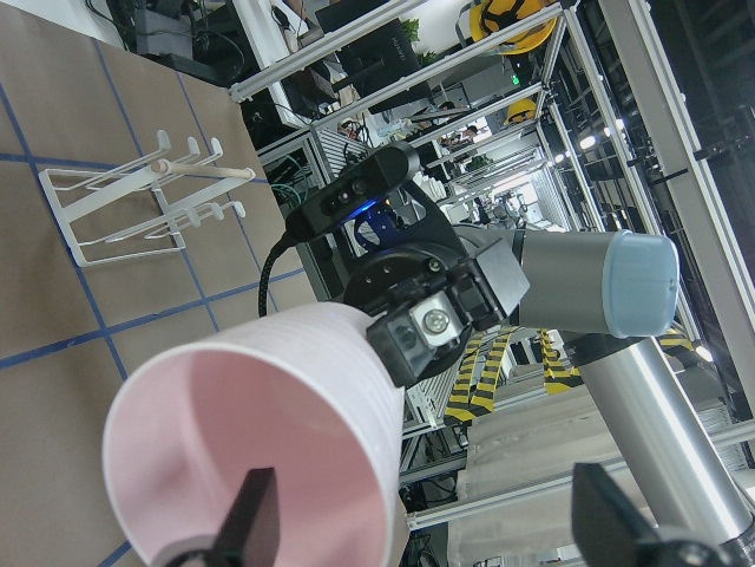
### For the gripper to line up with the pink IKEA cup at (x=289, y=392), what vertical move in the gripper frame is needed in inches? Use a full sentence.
Looking through the wrist camera, the vertical separation between the gripper's forward line and the pink IKEA cup is 0.4 in up.

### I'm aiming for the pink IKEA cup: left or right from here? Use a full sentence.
From the hand's current position, the pink IKEA cup is to the left.

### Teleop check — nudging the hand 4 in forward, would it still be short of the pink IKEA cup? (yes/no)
no

